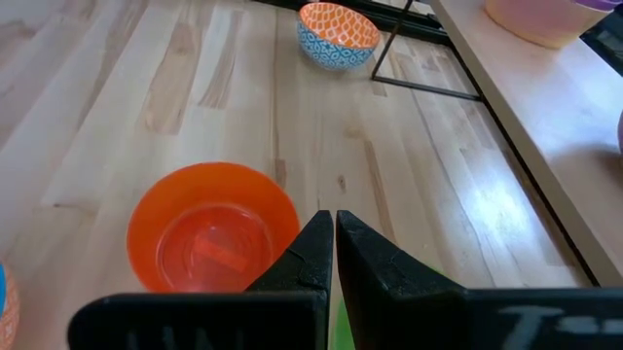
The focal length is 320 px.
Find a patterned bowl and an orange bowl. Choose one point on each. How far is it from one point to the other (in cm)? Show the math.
Patterned bowl: pixel (325, 20), depth ~ 48.3 cm
Orange bowl: pixel (212, 228), depth ~ 26.5 cm
Difference across the image ~ 29.9 cm
Depth difference = 48.3 - 26.5 = 21.8 cm
Straight-line distance = sqrt(difference across the image**2 + depth difference**2) = sqrt(29.9**2 + 21.8**2) = 37.0 cm
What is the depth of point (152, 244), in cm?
23.6
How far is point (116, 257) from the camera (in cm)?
23.6
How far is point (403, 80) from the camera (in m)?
0.497
